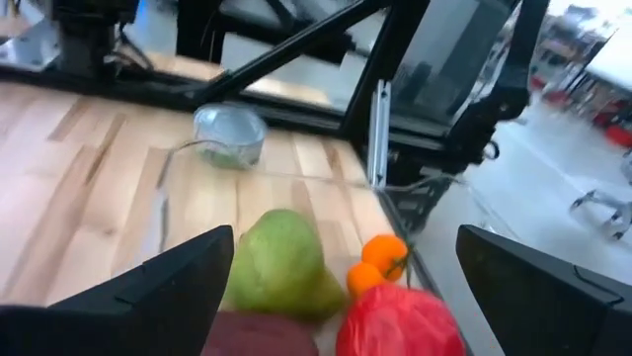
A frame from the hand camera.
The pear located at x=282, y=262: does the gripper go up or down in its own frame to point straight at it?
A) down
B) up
A
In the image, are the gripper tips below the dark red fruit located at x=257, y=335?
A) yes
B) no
B
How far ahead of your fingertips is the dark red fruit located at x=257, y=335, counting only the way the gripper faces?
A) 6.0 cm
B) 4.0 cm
B
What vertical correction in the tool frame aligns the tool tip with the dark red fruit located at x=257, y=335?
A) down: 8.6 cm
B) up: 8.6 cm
A
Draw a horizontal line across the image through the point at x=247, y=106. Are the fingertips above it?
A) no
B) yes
A
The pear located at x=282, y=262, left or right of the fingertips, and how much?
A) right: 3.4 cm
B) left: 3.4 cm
B
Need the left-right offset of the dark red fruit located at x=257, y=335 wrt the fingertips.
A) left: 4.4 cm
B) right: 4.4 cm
A
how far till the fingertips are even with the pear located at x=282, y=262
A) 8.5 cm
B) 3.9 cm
A
